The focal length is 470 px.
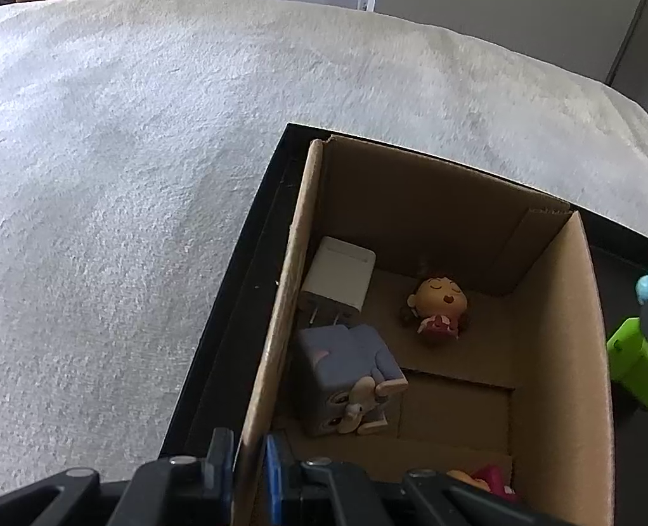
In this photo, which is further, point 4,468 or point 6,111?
point 6,111

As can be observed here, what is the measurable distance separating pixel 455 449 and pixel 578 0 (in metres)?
1.64

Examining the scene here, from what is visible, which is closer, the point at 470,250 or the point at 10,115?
the point at 470,250

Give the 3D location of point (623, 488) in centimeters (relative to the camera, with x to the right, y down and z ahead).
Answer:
(20.5, 13.5, 23.9)

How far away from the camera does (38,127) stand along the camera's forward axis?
0.37 metres

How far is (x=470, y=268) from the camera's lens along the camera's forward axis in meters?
0.28

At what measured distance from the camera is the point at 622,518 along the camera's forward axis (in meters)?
0.23

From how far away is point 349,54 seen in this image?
53.3 centimetres

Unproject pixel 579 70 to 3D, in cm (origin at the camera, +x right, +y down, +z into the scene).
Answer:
(94.8, -72.5, 144.3)

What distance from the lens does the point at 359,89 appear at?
47.9 centimetres

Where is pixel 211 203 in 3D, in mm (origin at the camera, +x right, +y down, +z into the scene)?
(-79, -44, 329)

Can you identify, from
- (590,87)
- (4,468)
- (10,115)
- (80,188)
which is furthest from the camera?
(590,87)

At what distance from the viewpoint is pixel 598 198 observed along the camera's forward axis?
1.414ft

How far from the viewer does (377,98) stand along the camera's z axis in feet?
1.55

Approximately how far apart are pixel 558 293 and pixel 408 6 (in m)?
1.48

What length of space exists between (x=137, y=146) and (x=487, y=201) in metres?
0.28

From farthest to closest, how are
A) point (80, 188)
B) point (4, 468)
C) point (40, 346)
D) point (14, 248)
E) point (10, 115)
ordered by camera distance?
point (10, 115), point (80, 188), point (14, 248), point (40, 346), point (4, 468)

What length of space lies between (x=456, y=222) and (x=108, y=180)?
252mm

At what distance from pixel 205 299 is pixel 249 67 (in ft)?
1.01

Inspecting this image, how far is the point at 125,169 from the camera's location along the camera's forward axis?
343 millimetres

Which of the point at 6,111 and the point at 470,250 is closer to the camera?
the point at 470,250

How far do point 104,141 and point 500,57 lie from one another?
52.6cm

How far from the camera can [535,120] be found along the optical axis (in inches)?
19.82
